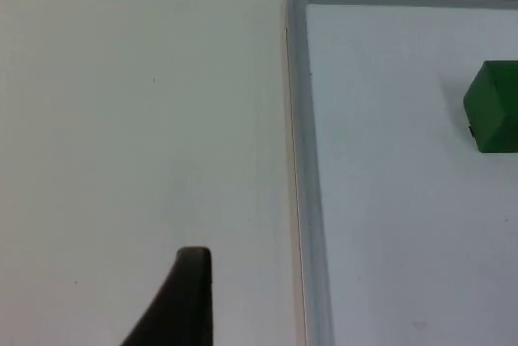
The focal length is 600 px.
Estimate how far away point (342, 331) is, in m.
0.372
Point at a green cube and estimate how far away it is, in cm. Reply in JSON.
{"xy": [494, 106], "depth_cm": 42.3}
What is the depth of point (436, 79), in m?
0.490
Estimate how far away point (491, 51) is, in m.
0.509
